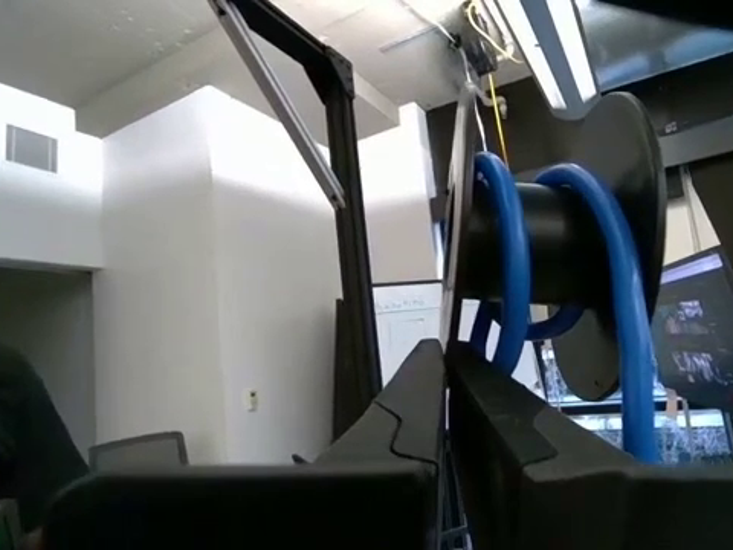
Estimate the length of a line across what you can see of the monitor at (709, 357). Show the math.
Physical size ~ 31.4 cm
Endpoints: (674, 263), (729, 411)
Apparent size = sqrt((729 - 674)**2 + (411 - 263)**2) = 158 px
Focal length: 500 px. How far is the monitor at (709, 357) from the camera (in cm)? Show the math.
Distance from the camera = focal length * physical size / apparent size = 500 * 31.4 / 158 = 99.4 cm
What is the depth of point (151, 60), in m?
2.87
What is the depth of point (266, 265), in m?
3.07
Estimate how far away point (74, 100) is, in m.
3.07
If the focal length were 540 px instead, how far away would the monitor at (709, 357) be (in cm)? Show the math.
Distance from the camera = focal length * physical size / apparent size = 540 * 31.4 / 158 = 107.3 cm
